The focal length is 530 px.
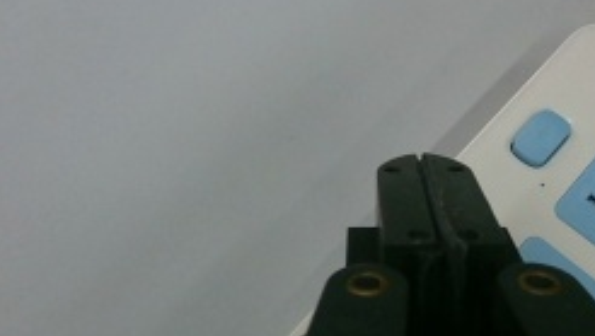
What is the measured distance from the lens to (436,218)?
89mm

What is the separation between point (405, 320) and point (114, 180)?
175mm

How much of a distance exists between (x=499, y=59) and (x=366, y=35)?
0.056 metres

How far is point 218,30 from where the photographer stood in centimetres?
23.7

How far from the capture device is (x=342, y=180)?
194 millimetres

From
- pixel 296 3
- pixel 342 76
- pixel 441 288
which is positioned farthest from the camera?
pixel 296 3

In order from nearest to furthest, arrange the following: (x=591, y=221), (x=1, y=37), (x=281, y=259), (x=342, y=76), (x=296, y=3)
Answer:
1. (x=591, y=221)
2. (x=281, y=259)
3. (x=342, y=76)
4. (x=296, y=3)
5. (x=1, y=37)

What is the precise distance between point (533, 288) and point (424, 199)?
0.030 meters

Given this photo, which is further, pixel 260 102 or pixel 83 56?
pixel 83 56

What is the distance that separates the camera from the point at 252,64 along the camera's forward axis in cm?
22.5

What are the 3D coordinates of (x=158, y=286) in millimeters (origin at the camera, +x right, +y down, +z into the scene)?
(-48, 42, 195)

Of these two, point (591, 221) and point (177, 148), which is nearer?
point (591, 221)

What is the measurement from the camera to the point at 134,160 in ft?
0.717

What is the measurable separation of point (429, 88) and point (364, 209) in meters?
0.055

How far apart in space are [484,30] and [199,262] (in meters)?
0.143

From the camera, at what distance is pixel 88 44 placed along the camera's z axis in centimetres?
25.1

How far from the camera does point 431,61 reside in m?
0.205

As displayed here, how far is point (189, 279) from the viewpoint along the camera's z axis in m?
0.193

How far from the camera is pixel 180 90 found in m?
0.228

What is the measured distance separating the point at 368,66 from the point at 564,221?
0.102 metres

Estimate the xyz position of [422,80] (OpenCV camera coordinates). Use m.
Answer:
(0.050, -0.034, 0.203)

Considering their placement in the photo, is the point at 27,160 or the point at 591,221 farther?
the point at 27,160

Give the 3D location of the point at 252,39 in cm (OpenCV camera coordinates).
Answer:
(-1.8, -5.5, 23.0)
